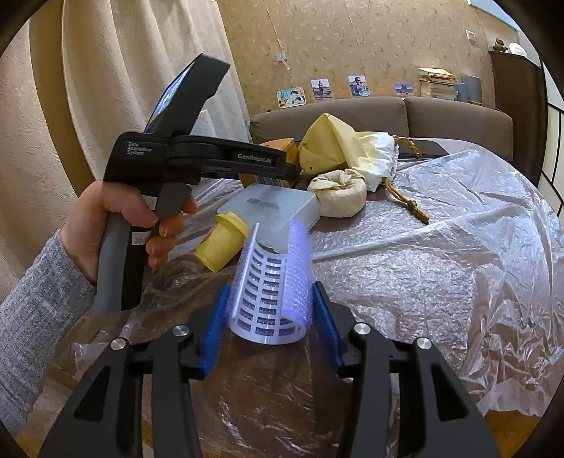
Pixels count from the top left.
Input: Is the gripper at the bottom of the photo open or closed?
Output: The gripper is open, as its two black jaws are apart.
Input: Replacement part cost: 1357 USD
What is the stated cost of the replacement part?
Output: 1357 USD
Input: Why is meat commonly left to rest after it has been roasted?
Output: Resting allows the juices to redistribute, so that the meat stays moist when it is carved.
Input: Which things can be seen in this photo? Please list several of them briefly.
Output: A hand holding a black tool, a slotted purple-and-white object, a yellow cylindrical object, a sofa, plastic sheeting
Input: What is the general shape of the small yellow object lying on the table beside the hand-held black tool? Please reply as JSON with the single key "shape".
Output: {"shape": "cylindrical"}
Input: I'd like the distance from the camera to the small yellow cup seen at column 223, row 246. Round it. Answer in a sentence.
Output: The depth of the small yellow cup seen at column 223, row 246 is 0.16 m.
